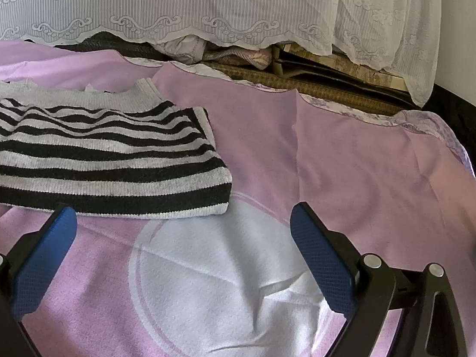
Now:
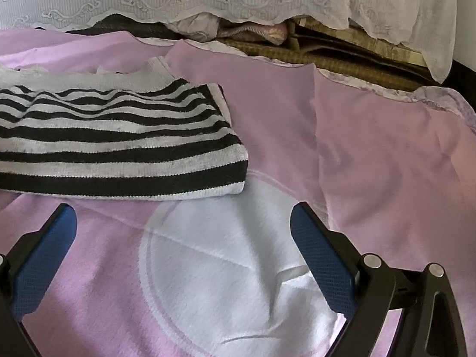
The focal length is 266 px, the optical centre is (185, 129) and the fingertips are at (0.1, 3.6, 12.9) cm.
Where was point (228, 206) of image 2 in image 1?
[212, 226]
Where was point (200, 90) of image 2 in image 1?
[185, 113]
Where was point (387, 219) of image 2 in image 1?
[366, 237]
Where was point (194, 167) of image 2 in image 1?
[181, 188]
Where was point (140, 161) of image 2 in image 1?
[129, 181]
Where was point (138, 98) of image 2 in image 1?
[126, 118]
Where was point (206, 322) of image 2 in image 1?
[194, 332]
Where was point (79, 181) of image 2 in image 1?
[70, 198]
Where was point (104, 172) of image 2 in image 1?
[94, 190]
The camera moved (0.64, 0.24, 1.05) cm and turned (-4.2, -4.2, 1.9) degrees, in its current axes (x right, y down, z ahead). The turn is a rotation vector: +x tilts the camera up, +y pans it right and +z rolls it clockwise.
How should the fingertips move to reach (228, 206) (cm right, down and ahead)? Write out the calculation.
In image 1: (212, 226)
Lens distortion: small
With the camera's turn undone = (212, 226) rotated by (4.2, 4.2, -1.9) degrees = (234, 204)
Shift in x = 234 − 228 = 6 px, too small to triangulate
Estimated depth ≈ 19.1 cm
Right of the camera ≈ 3.2 cm
Down from the camera ≈ 5.8 cm
Offset = (right, down, depth) − fingertips = (3.2, 5.8, 19.1) − (0.1, 3.6, 12.9) = (3.1, 2.2, 6.2) cm
Between the fingers? no
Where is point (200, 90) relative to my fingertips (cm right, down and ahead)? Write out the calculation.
In image 1: (185, 113)
Lens distortion: small
With the camera's turn undone = (185, 113) rotated by (4.2, 4.2, -1.9) degrees = (204, 93)
Shift in x = 204 − 200 = 4 px, too small to triangulate
Estimated depth ≈ 31.7 cm
Right of the camera = (x − centre x) × depth / focal length = (200 − 185) × 31.7 / 266 = 1.8 cm
Down from the camera = (y − centre y) × depth / focal length = (90 − 129) × 31.7 / 266 = -4.6 cm
Offset = (right, down, depth) − fingertips = (1.8, -4.6, 31.7) − (0.1, 3.6, 12.9) = (1.7, -8.2, 18.8) cm
Between the fingers? no
